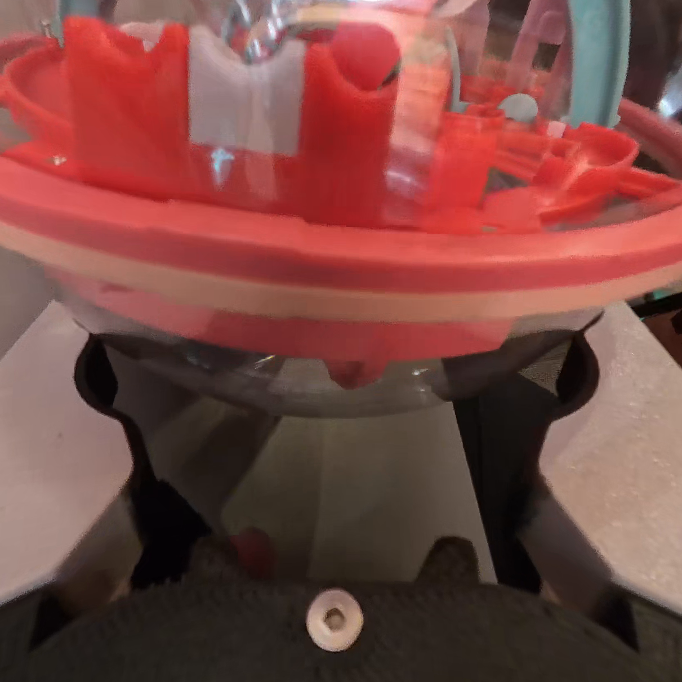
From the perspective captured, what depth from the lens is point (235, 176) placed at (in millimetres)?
49

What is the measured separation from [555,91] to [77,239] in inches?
2.40

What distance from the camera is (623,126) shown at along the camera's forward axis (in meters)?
0.061

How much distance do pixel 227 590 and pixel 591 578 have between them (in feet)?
0.150

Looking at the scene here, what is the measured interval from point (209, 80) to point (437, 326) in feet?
0.127

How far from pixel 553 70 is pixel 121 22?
2.07 inches

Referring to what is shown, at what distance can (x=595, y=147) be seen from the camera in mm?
60

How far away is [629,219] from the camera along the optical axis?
0.195 ft

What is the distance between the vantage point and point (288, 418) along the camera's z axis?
18.1 cm

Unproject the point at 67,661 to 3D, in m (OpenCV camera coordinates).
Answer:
(-0.028, 0.032, 0.049)

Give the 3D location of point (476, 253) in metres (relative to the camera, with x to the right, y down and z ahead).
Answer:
(0.014, -0.010, 0.048)

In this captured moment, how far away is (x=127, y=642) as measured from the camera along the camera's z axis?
0.164 ft

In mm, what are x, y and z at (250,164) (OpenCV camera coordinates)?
(-10, -20, 48)

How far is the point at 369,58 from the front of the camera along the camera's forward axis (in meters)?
0.046

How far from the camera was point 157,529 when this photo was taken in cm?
14.4

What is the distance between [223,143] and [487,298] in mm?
34

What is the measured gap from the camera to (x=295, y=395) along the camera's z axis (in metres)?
0.080
